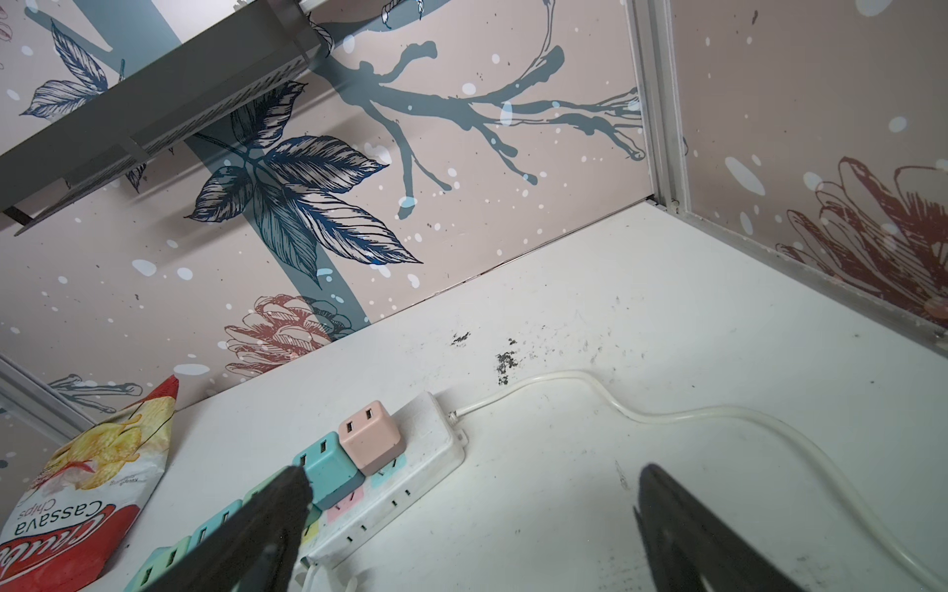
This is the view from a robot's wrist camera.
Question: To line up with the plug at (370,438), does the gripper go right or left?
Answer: left

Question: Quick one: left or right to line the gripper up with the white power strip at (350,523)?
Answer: left

